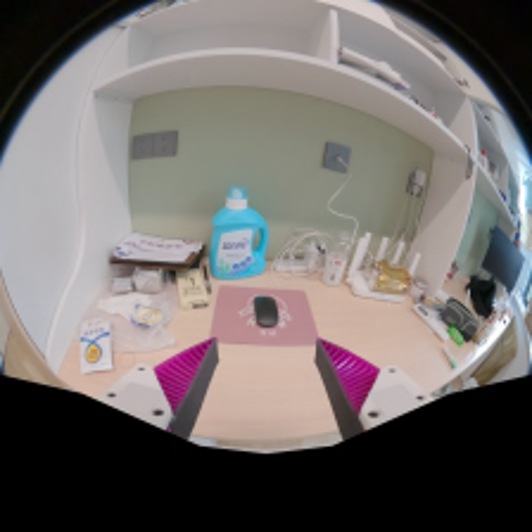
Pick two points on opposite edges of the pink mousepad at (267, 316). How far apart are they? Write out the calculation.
Real size ≈ 25.6 cm
Edges: (215, 313), (312, 320)
Size in pixels = √((312 − 215)² + (320 − 313)²) = 97 px
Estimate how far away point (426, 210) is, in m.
0.663
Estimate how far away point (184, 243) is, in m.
0.680
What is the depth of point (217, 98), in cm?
46.4
